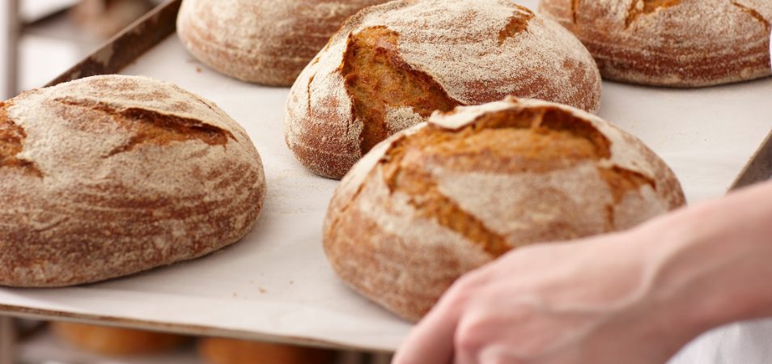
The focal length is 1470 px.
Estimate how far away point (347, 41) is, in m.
1.068
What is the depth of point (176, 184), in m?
0.938
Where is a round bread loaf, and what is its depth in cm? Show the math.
Pixel: (484, 196)
Edge pixels: (324, 239), (651, 152)
Size in the image = √((651 - 324)² + (239 - 152)²) = 338 px
Real size ≈ 20.0 cm
Depth = focal length · real size / size in the image = 1470 · 20.0 / 338 = 87.0 cm
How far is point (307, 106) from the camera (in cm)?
106.7
